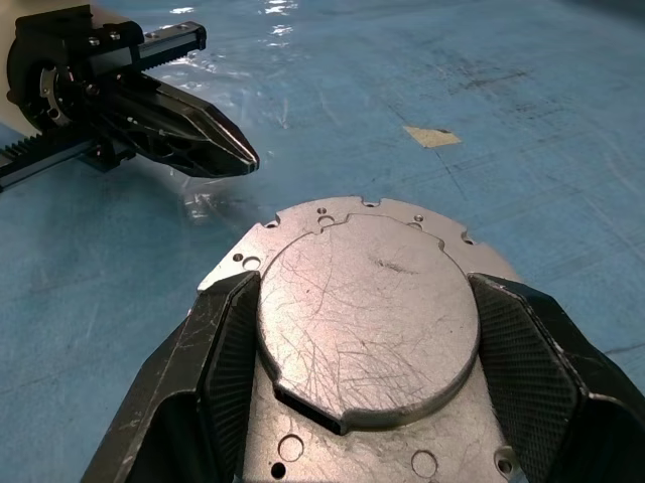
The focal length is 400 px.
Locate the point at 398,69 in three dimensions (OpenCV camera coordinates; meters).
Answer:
(0.062, -0.135, 0.303)

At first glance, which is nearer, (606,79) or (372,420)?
(372,420)

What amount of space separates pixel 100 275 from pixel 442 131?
7.81 inches

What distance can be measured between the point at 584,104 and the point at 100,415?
0.315 m

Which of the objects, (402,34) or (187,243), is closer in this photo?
(187,243)

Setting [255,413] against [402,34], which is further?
[402,34]

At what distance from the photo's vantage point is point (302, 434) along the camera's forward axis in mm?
77

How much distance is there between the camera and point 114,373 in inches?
5.44

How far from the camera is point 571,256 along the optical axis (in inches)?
6.60

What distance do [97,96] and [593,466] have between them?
18.7cm

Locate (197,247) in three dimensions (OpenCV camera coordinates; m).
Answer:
(-0.054, 0.001, 0.178)

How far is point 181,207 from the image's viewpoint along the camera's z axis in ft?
0.643

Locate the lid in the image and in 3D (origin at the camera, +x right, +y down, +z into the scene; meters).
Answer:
(367, 317), at (0.011, 0.016, 0.091)

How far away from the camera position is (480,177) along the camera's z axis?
0.205 metres

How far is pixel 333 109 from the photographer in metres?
0.261

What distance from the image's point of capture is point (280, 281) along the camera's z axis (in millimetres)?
98

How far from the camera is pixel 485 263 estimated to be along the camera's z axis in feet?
0.357

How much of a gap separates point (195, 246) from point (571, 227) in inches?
6.69
